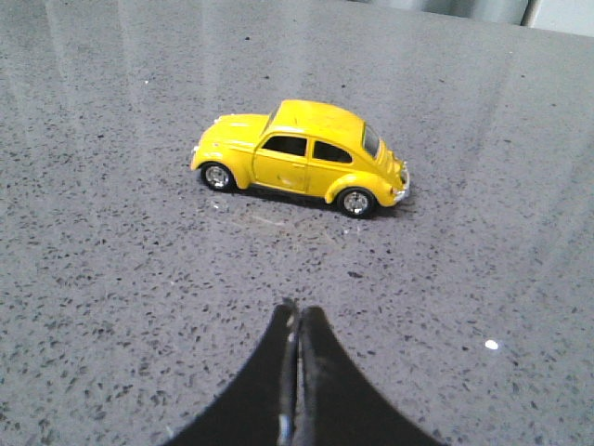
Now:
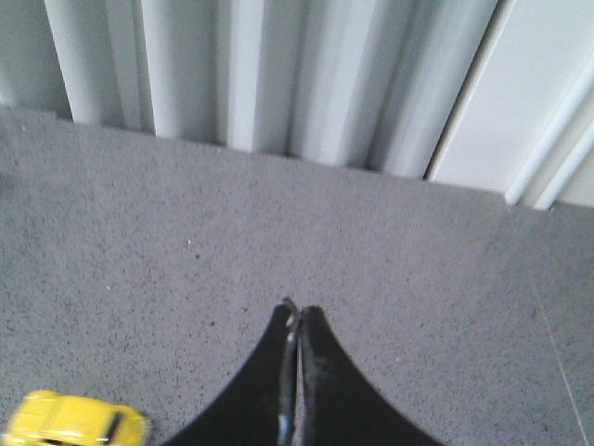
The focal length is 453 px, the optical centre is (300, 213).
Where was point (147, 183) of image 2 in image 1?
out of view
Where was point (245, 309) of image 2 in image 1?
[306, 76]
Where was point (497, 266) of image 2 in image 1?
out of view
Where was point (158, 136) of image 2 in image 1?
out of view
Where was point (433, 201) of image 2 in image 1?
[536, 37]
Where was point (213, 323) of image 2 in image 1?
[264, 80]
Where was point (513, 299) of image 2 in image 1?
out of view
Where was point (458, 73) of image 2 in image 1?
out of view
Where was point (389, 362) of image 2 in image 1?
[509, 126]
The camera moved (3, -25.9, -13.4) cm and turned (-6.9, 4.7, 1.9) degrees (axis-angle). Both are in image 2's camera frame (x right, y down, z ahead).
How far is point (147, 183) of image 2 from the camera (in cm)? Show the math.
In image 1: out of view, so can't triangulate
Estimated depth ≈ 60.9 cm
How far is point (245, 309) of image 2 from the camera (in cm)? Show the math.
In image 1: (306, 76)
Lens distortion: small
With the camera's turn undone = (306, 76) rotated by (6.9, -4.7, -1.9) degrees = (262, 14)
Disparity in y = 14 - 309 = -295 px
Pixels from centre = 14 - 213 = -199 px
Depth = (focal length * move down - pixels from centre * move ahead) / disparity = (453 * (-25.9) - (-199) * (-13.4)) / (-295) = (-11732.7 - 2666.6) / (-295) = -14399.3 / (-295) = 48.8 cm
